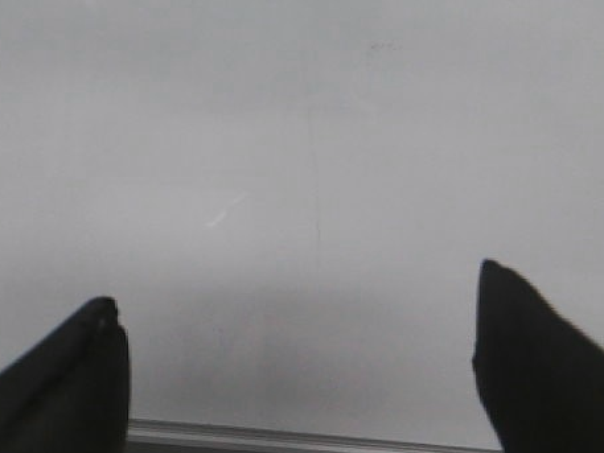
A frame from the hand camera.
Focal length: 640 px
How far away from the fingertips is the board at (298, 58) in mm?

171

